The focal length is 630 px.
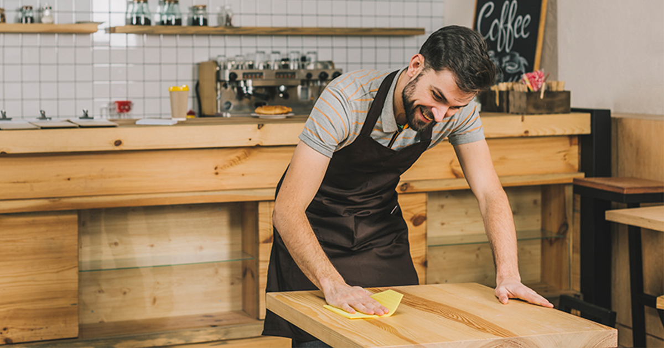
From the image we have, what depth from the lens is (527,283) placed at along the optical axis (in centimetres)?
322

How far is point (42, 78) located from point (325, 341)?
3.96 metres

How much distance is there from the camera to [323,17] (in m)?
5.02

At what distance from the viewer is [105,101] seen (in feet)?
15.2

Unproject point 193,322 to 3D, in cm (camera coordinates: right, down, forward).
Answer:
(-58, 63, 265)

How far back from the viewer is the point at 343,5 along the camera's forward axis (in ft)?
16.6

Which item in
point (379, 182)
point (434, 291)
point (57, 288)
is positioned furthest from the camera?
point (57, 288)

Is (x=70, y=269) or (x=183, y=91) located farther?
(x=183, y=91)

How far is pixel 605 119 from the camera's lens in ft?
9.54

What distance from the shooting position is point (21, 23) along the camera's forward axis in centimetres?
430

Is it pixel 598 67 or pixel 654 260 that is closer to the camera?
pixel 654 260

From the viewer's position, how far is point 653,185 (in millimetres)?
2518

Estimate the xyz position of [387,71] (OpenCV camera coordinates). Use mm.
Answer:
(156, -291, 1784)

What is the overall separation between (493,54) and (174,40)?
234cm

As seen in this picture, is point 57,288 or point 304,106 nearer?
point 57,288

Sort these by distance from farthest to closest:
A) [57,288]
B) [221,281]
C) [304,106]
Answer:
[304,106], [221,281], [57,288]

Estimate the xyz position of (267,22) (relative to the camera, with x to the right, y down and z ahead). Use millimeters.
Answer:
(-502, -1180, 4898)

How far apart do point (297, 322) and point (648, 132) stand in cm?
203

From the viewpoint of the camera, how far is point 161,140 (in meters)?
2.41

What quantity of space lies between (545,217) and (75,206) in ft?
7.23

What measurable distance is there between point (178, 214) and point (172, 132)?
43 cm

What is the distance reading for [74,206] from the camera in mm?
2330

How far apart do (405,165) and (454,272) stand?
141cm
